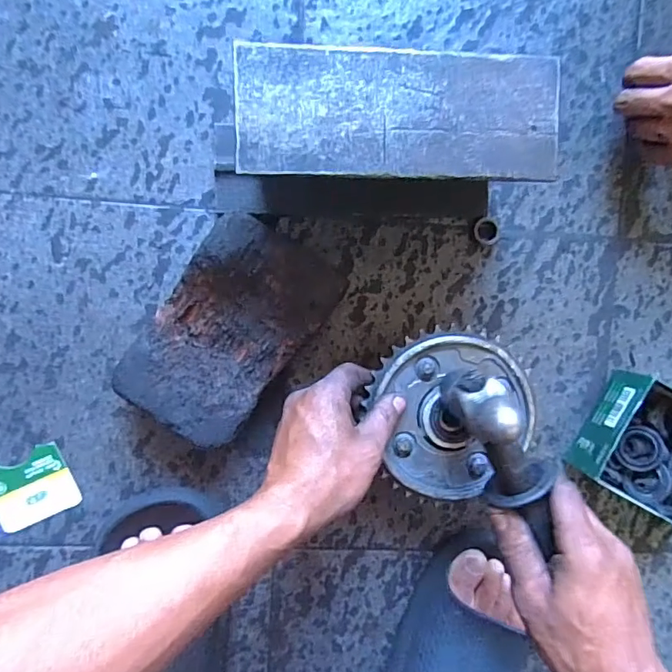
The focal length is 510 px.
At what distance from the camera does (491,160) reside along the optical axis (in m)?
0.304

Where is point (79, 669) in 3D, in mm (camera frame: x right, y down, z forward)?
(-114, 150, 238)

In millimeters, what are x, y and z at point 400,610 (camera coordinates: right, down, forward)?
(61, 256, 476)

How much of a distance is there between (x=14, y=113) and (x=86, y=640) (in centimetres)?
40.3

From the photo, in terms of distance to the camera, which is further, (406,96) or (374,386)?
(374,386)

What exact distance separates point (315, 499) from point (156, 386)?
157 mm

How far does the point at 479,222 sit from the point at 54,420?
0.408 m

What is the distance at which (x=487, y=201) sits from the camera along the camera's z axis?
1.470 ft

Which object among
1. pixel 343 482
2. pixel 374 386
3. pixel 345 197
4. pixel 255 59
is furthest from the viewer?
pixel 345 197

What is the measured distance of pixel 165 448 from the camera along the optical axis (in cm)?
46.0

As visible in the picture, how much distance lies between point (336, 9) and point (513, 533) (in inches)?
17.16

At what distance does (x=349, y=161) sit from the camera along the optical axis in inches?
11.93

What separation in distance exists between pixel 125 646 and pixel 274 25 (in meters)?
0.451

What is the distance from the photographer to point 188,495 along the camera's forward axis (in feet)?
1.498

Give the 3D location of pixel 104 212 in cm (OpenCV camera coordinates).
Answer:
(-19.5, -10.5, 44.3)

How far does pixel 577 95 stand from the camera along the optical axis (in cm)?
44.4

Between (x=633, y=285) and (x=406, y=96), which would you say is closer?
(x=406, y=96)

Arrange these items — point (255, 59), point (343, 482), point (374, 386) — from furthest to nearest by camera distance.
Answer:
point (374, 386) > point (343, 482) > point (255, 59)

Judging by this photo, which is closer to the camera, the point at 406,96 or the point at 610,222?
the point at 406,96

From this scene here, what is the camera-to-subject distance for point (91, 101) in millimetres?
435

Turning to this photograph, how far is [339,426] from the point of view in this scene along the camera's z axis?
1.139ft

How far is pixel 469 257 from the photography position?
0.455 metres

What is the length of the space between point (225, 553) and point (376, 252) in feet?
0.895
